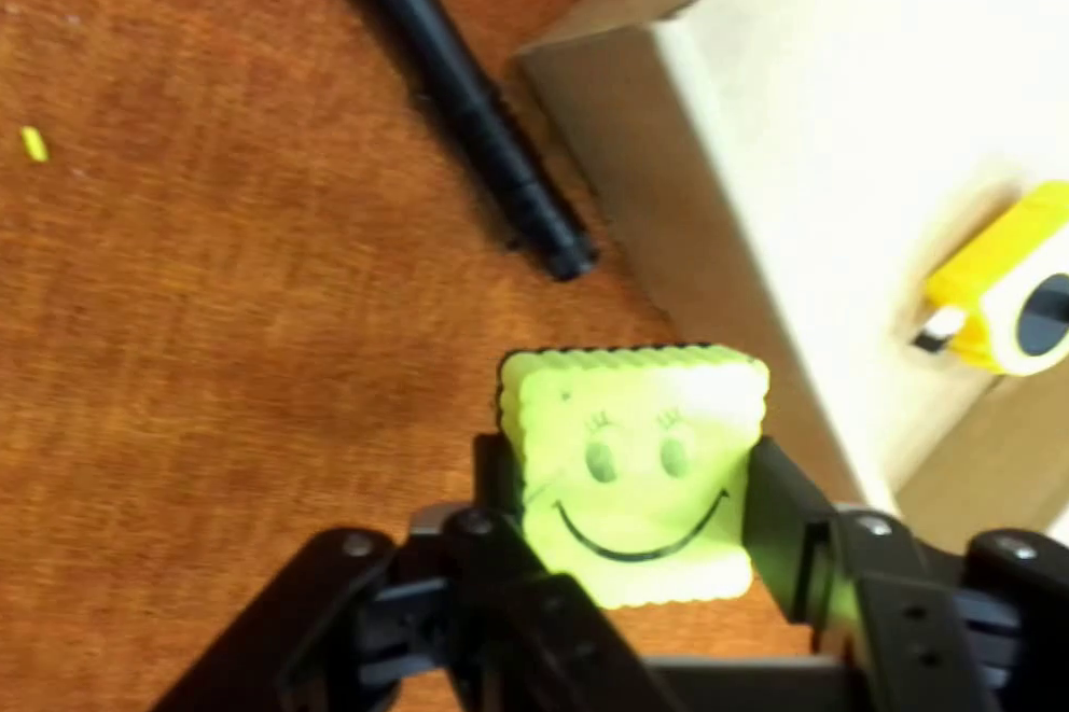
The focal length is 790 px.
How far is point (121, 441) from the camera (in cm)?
18.2
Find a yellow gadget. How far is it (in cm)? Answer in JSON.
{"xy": [1032, 278], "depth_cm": 26.8}
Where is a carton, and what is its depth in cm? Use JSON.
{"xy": [670, 192], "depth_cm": 18.6}
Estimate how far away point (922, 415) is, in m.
0.31
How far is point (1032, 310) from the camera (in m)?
0.27
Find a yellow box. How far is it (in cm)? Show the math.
Position in the image: (637, 492)
Endpoints: (632, 348), (641, 604)
Size in the image = sqrt((641 - 632)**2 + (604 - 348)**2) = 256 px
Real size ~ 4.9 cm
Distance = focal length * real size / size in the image = 790 * 4.9 / 256 = 15.1 cm
